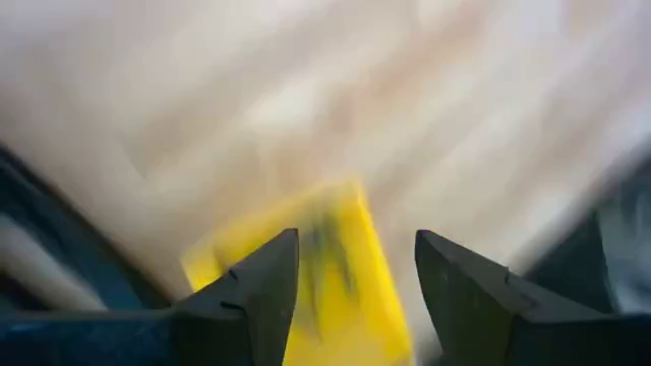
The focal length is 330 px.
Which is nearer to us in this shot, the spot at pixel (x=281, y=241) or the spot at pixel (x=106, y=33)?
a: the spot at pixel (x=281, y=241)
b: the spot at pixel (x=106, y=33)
a
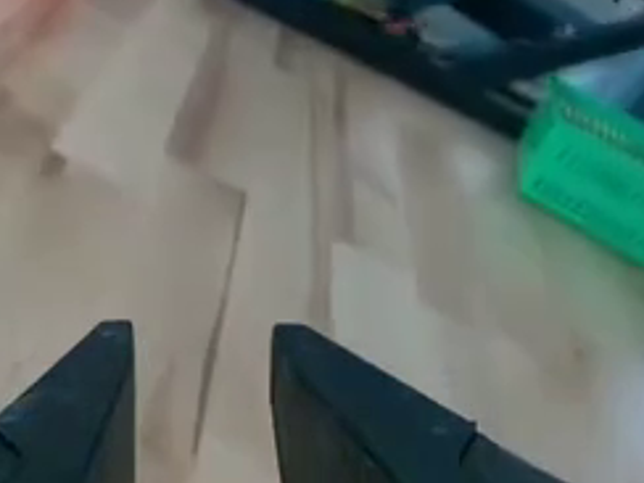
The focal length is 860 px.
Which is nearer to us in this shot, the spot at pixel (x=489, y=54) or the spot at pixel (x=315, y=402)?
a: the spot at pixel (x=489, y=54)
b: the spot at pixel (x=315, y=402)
b
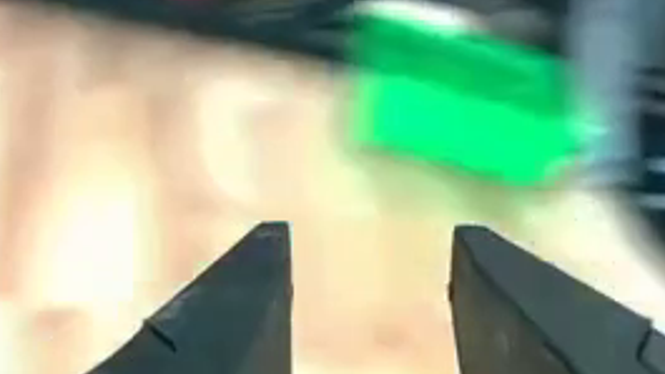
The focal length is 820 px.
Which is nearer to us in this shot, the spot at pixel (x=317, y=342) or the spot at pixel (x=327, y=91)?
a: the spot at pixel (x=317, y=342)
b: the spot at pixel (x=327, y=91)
a
